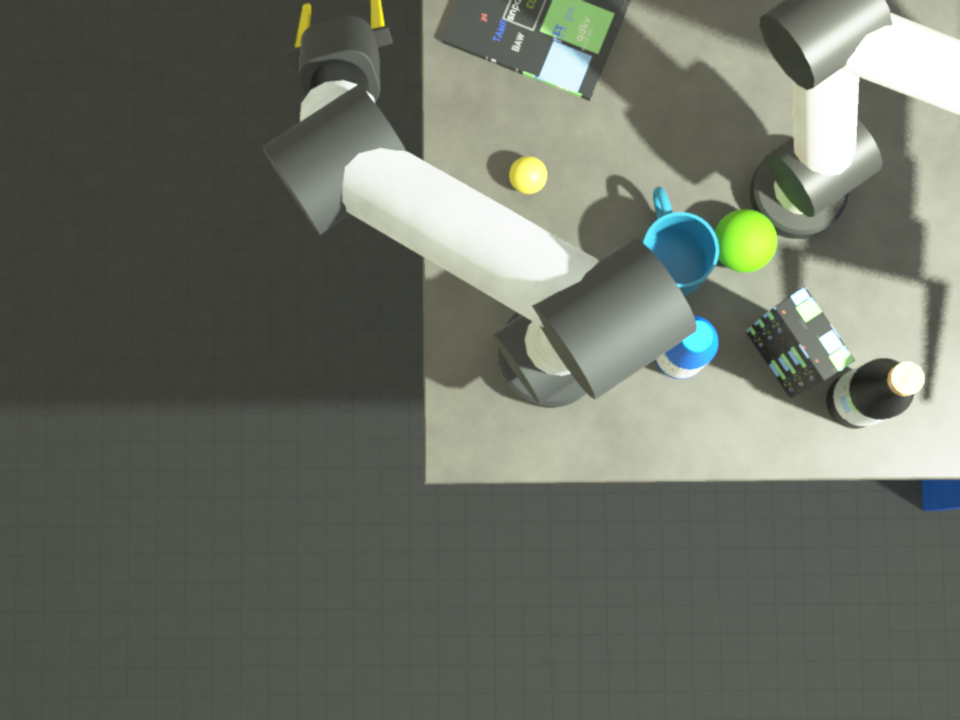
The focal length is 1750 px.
- Could you check if the book at (541, 38) is closer to the camera than 300 centimetres?
- Yep.
- Estimate how far from the lens the bottle at (873, 392) is. Tell me briefly.
- About 169 centimetres.
- camera to the ball at (528, 175) distance pls
Tell me briefly.
- Roughly 184 centimetres.
- How far is the spot at (396, 498) from me, looking through this camera? Tell me briefly.
- Around 278 centimetres.
- What distance is the spot at (14, 208) from the camera at? Tell me briefly.
- Depth: 283 centimetres.
- What's the straight distance from the bottle at (873, 392) over to the spot at (806, 226)? Answer in a sentence.
- My estimate is 23 centimetres.
- Say the depth of the spot at (134, 350). Tell me briefly.
- 281 centimetres from the camera.
- Checking: how far is the spot at (806, 226) from my camera right now? Tell me briefly.
- 184 centimetres.
